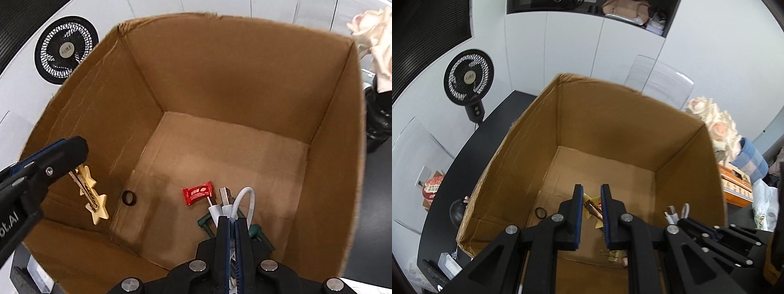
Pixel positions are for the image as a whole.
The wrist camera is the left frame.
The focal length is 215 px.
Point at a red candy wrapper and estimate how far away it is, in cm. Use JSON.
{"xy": [197, 193], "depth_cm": 31.6}
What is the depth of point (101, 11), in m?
0.940
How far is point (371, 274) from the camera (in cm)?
26.0
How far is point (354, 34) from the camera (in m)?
0.193
